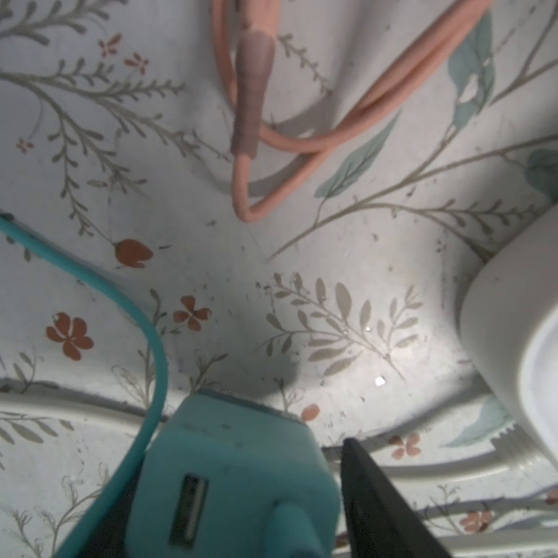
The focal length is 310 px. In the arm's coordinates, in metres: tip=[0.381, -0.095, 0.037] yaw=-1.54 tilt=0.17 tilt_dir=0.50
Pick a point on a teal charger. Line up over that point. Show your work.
Teal charger: pixel (238, 489)
Going straight down, the gripper lands at: (254, 404)
Gap right in the image ≈ 0.000 m
Gap up in the image ≈ 0.023 m, ignoring height (the point only appears below the landing spot because of the viewpoint)
Image right, in the arm's axes = (cos(yaw), sin(yaw)) = (cos(-1.54), sin(-1.54)) = (0.031, -1.000)
Image up, in the arm's axes = (-sin(yaw), cos(yaw)) = (1.000, 0.031)
Move = gap right * image right + gap up * image up = 0.000 * (0.031, -1.000) + 0.023 * (1.000, 0.031) = (0.023, 0.001) m
New position = tip + move = (0.381, -0.095) + (0.023, 0.001) = (0.404, -0.094) m
Distance to move = sqrt(0.023^2 + 0.001^2) = 0.023 m
Lined up before moving (within 0.02 m)? 0.023 >= 0.02, so no
